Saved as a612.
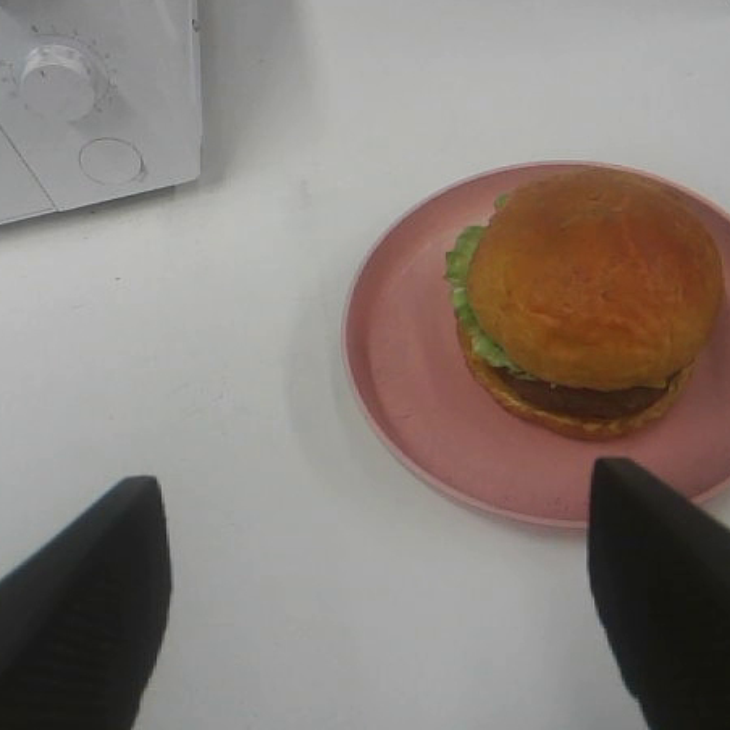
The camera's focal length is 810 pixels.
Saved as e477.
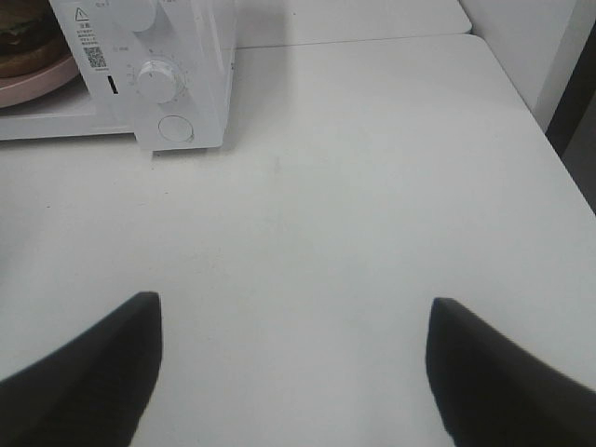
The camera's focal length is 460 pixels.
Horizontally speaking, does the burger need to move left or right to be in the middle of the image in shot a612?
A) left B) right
A) left
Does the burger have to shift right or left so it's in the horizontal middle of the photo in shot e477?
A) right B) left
A) right
